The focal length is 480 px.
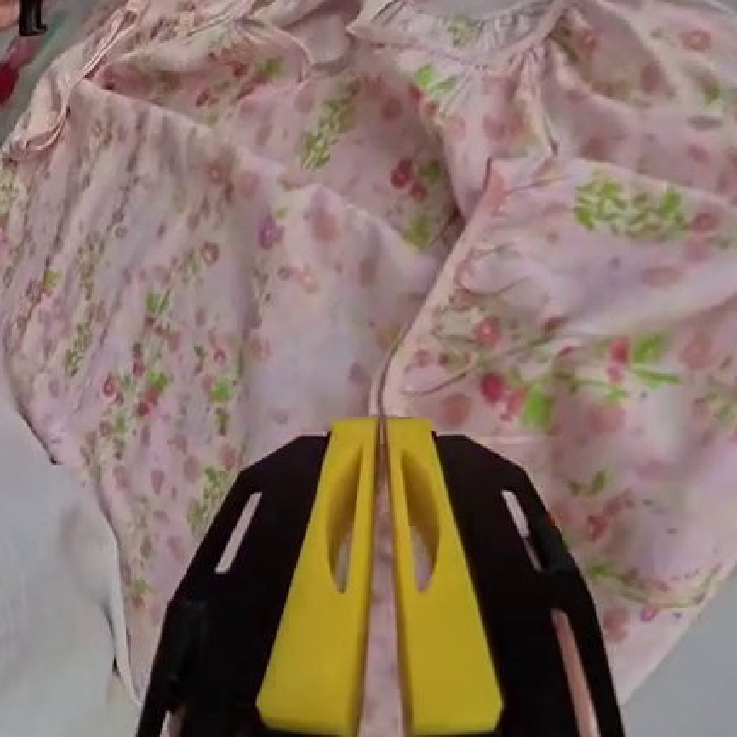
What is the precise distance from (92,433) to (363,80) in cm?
33.4

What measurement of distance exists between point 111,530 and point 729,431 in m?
0.41

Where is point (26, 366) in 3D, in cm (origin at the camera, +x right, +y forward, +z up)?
(-34.7, 41.6, 1.2)

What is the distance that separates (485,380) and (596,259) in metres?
0.07

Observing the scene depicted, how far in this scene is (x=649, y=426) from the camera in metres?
0.18

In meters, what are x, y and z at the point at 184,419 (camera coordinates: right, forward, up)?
(-0.126, 0.313, -0.033)

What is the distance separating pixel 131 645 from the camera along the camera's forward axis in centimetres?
31.0

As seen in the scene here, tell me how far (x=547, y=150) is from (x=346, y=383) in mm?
158

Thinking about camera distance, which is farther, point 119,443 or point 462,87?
point 119,443

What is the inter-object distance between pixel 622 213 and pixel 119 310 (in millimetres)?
354

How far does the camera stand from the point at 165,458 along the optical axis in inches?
12.49

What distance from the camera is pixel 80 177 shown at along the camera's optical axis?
1.343ft

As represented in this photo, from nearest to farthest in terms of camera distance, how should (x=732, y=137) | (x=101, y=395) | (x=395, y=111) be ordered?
(x=732, y=137) < (x=395, y=111) < (x=101, y=395)

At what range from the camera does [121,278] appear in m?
0.36

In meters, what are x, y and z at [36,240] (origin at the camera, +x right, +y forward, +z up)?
(-0.359, 0.445, 0.150)

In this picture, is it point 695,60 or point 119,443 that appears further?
point 119,443

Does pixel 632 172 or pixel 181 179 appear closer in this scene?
pixel 632 172

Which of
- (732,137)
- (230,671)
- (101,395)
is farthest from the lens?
(101,395)

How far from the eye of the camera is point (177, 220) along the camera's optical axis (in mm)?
337

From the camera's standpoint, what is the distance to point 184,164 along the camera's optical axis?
0.33m

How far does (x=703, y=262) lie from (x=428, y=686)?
0.21 m

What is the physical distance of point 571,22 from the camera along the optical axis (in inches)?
8.74

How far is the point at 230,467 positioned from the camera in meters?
0.29
